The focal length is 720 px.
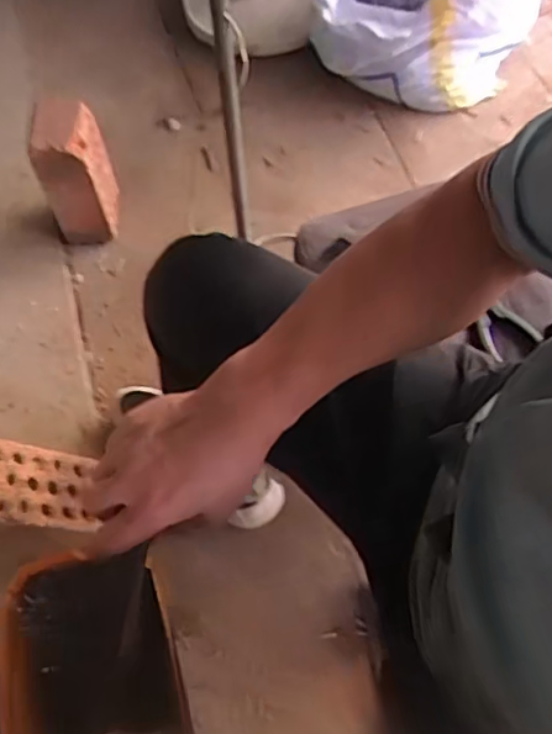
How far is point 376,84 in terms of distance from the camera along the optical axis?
1.255m

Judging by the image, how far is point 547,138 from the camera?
42.9 cm

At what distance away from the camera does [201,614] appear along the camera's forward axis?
88.8 cm

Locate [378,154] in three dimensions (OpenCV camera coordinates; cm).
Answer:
(16.8, -35.3, 121.9)

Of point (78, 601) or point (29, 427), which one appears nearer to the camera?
point (78, 601)

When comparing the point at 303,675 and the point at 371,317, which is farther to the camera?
the point at 303,675

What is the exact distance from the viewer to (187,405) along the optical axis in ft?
1.548

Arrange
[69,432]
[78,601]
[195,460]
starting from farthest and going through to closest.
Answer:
[69,432], [78,601], [195,460]

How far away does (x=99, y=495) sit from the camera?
480 millimetres

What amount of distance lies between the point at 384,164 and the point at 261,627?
757mm

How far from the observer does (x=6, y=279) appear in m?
1.133

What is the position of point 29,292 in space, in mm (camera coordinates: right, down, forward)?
(-392, -118, 1116)

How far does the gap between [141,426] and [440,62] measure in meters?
0.979

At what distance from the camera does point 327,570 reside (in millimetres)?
921

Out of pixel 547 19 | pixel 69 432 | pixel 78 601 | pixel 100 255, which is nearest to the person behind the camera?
pixel 78 601

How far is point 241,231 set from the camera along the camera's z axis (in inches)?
44.78

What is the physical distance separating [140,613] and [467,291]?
1.020 feet

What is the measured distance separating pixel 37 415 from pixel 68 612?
21.37 inches

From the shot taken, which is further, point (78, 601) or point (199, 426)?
point (78, 601)

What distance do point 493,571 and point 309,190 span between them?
34.83 inches

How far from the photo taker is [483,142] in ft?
4.063

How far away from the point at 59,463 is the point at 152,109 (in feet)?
2.576

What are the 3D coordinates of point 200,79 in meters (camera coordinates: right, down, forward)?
(-0.134, -0.506, 1.267)
